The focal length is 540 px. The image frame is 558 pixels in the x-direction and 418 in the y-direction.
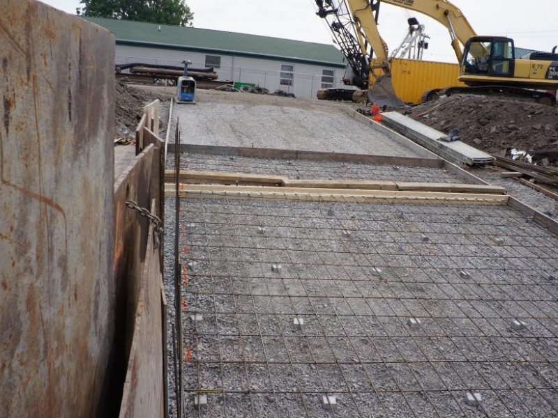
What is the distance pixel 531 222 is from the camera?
246 inches

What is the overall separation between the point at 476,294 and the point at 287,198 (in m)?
2.47

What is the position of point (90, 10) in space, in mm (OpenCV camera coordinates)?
(-14797, -15614, 42154)

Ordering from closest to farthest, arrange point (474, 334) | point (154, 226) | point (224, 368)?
point (154, 226), point (224, 368), point (474, 334)

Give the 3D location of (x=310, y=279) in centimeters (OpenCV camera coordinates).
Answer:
(26, 59, 449)

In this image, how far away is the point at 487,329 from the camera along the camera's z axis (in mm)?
3957

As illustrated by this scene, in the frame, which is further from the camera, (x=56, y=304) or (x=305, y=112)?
(x=305, y=112)

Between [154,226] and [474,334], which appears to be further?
[474,334]

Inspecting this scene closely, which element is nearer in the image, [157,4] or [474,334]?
[474,334]

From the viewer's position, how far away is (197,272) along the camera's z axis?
172 inches

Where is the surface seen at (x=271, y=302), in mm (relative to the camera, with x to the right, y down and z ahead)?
(-56, 709, 4070)

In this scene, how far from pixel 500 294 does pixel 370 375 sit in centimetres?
179

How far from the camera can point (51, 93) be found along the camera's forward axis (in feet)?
3.72

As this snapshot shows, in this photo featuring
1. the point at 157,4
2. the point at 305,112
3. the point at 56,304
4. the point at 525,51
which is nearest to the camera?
the point at 56,304

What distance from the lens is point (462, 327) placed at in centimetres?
396

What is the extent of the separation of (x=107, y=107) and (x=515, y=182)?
7.95 m

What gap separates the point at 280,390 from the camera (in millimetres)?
3131

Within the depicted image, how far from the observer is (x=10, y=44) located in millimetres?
924

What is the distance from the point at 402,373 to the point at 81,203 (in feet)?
8.41

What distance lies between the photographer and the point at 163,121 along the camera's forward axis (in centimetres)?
1063

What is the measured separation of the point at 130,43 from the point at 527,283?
26.1m

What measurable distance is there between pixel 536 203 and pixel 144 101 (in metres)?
8.61

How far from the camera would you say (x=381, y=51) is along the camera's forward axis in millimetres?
17350
